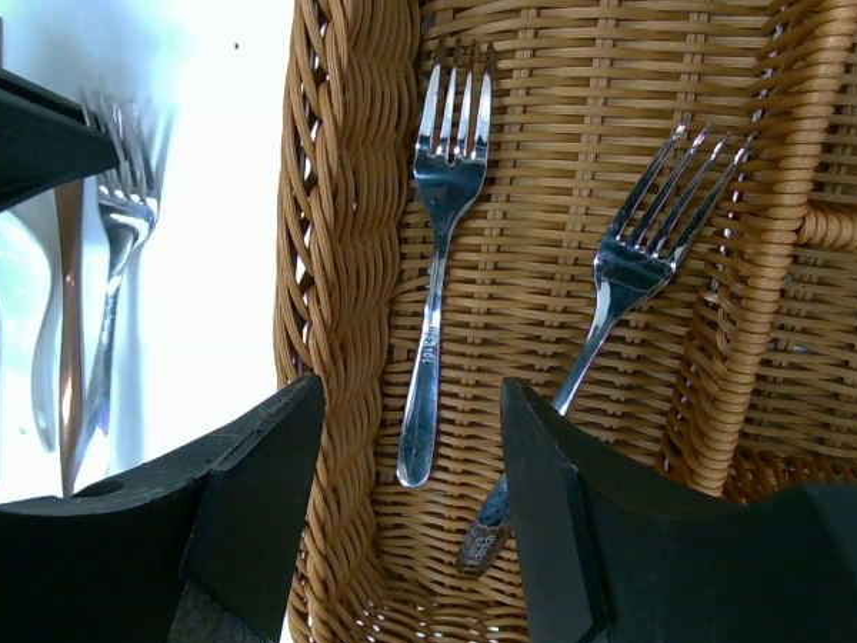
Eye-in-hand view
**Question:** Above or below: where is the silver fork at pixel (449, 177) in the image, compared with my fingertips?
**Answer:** Above.

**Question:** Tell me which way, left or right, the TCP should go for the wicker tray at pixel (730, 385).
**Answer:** Right.

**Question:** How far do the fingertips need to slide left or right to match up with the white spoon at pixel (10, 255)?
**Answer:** Left by 177 mm.

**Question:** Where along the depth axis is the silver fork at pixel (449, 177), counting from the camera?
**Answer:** 188 mm.

